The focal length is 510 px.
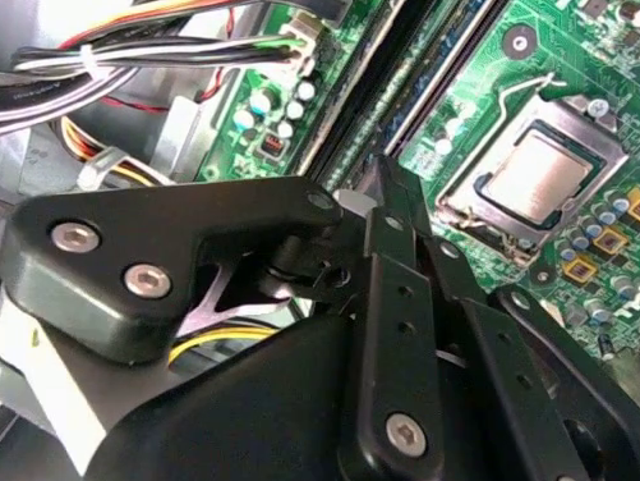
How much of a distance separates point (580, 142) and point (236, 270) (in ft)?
0.461

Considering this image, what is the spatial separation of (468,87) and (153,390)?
15.5cm

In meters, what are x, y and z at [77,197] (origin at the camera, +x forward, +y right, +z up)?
(0.081, -0.038, 0.007)

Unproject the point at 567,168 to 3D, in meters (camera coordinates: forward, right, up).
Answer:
(0.187, 0.095, 0.028)

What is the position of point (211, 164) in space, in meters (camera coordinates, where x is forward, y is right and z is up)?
(0.218, -0.046, 0.032)

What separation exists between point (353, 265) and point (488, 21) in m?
0.107

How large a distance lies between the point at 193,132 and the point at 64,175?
0.053m

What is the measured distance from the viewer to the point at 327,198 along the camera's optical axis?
0.119 m

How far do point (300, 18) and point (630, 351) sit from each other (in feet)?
0.710

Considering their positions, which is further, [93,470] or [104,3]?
[104,3]

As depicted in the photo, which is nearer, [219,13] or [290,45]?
[290,45]

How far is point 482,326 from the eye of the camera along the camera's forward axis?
92 millimetres

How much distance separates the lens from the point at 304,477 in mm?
61

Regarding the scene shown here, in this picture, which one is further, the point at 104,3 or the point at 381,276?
the point at 104,3

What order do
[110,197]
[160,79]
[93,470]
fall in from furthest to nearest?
[160,79] → [110,197] → [93,470]

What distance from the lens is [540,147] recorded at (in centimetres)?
18.4

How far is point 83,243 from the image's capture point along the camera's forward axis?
74mm

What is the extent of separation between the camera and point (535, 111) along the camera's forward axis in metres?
0.178

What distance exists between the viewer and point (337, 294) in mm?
111

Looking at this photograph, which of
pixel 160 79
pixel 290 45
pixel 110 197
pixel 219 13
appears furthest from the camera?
pixel 160 79

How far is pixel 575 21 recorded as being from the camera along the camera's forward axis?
16.3 centimetres

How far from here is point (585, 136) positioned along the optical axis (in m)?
0.179

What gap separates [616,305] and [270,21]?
0.197m
